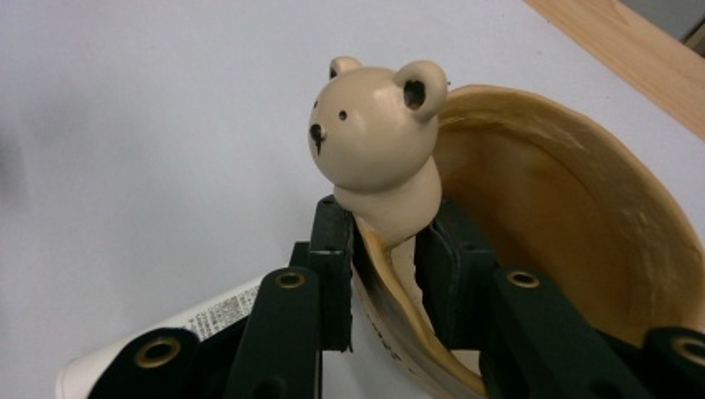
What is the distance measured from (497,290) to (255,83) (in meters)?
0.187

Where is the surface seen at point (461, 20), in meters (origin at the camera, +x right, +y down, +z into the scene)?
(0.074, -0.120, 0.240)

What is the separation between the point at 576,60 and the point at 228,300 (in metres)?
0.241

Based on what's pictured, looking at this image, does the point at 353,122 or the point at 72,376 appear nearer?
the point at 353,122

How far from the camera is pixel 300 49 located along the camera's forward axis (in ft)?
0.735

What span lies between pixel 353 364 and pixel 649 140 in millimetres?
193

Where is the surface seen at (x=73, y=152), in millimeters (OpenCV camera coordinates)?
(-143, -25, 185)

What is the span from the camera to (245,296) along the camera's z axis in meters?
0.149

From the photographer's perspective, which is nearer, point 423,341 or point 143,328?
point 423,341

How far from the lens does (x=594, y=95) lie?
0.207 meters

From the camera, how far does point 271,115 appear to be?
0.650 ft

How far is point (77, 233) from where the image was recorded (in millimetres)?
163

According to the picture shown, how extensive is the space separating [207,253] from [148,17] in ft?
0.588

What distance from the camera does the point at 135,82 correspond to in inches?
8.22

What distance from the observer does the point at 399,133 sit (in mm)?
63

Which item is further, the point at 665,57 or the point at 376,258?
the point at 665,57

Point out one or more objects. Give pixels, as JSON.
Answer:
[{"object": "bowl", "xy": [574, 241]}]

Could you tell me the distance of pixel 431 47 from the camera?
0.227 m
